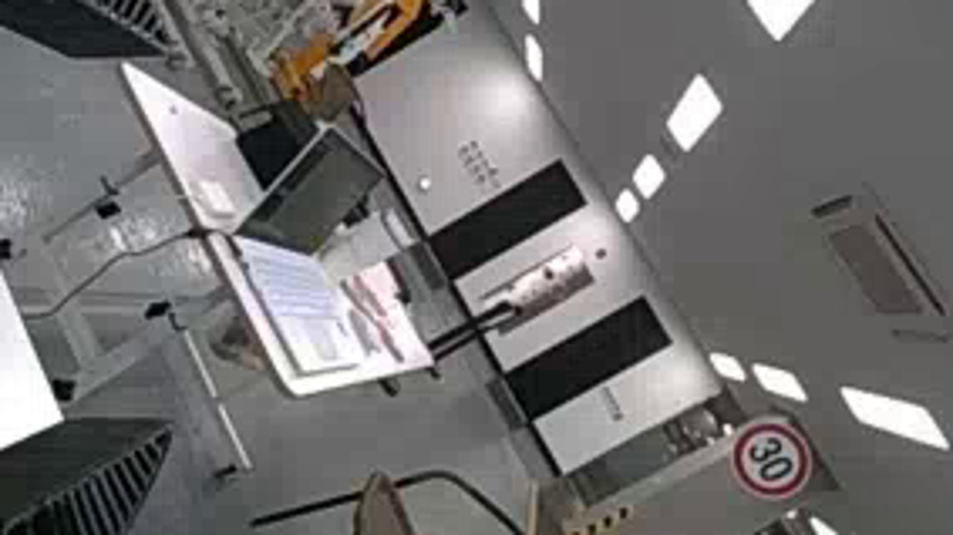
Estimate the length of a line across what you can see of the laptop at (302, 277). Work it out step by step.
Actual span: about 34.2 cm
Edges: (294, 364), (316, 139)
Apparent span = sqrt((316 - 294)^2 + (364 - 139)^2) = 226 px
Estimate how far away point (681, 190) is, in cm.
648.1
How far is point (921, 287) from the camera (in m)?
3.530
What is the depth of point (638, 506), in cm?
745.1
